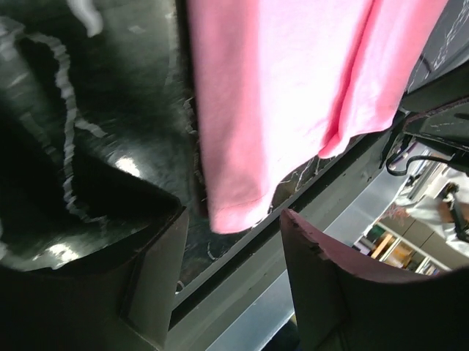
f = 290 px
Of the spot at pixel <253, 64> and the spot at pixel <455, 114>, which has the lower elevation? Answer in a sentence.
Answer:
Of the spot at pixel <253, 64> and the spot at pixel <455, 114>, the spot at pixel <253, 64> is lower.
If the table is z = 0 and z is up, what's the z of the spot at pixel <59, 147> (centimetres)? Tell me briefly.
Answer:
The spot at pixel <59, 147> is 0.0cm above the table.
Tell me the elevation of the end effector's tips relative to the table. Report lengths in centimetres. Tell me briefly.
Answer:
The tool tip's height over the table is 1.9cm.
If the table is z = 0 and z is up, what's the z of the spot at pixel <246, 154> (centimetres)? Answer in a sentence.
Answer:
Relative to the table, the height of the spot at pixel <246, 154> is 1.6cm.
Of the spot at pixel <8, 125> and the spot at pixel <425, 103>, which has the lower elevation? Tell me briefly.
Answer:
The one that's lower is the spot at pixel <8, 125>.
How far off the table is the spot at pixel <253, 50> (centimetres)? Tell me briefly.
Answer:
The spot at pixel <253, 50> is 1.6cm above the table.
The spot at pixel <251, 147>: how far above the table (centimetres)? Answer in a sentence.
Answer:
Relative to the table, the height of the spot at pixel <251, 147> is 1.7cm.
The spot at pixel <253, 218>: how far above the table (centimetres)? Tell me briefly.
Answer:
The spot at pixel <253, 218> is 2.1cm above the table.
